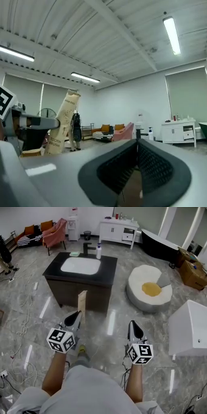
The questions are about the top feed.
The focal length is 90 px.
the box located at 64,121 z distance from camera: 291 millimetres.
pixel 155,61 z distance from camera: 2554 millimetres.
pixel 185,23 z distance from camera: 962 millimetres.
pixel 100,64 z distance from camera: 3124 millimetres.
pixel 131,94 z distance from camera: 3824 millimetres.
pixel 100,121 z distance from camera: 5073 millimetres.
